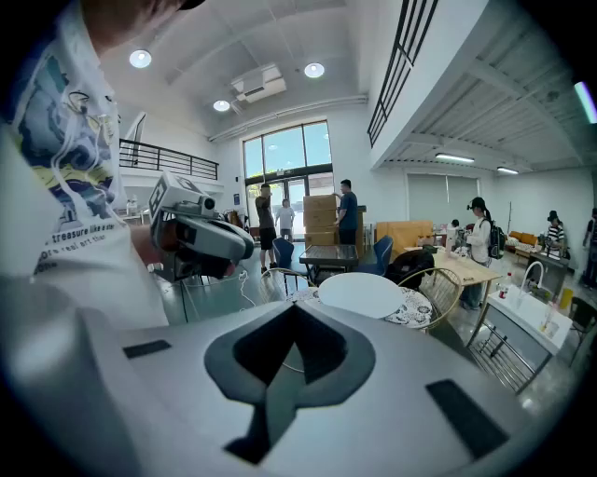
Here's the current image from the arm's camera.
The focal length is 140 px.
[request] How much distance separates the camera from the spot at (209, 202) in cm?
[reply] 17.8 cm from the camera.
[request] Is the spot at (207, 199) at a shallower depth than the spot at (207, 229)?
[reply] No
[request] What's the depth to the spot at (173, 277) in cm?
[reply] That's 14.6 cm.
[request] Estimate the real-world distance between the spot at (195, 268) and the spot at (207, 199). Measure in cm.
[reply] ~9.6 cm
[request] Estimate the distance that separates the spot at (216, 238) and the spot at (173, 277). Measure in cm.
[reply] roughly 9.1 cm
